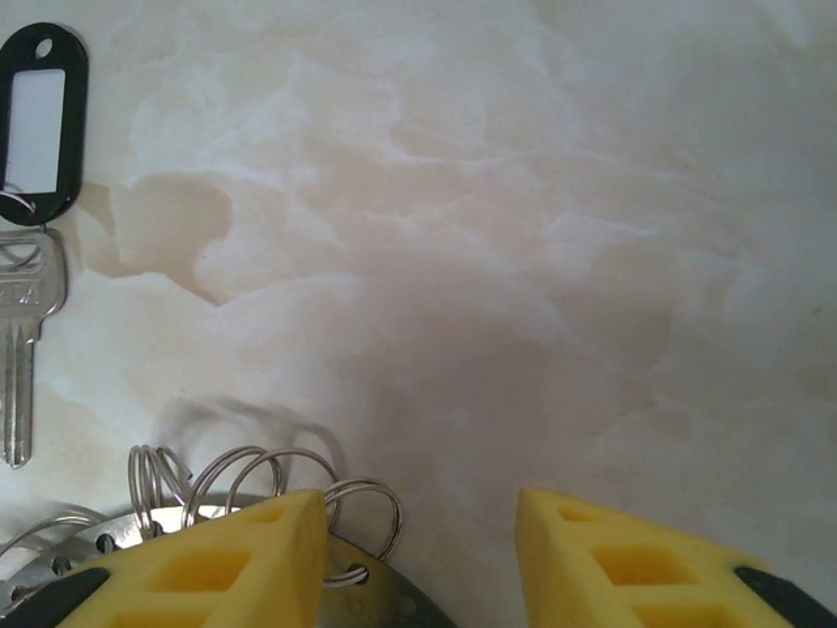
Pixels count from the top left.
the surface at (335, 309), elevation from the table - 0.0 cm
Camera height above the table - 10.9 cm
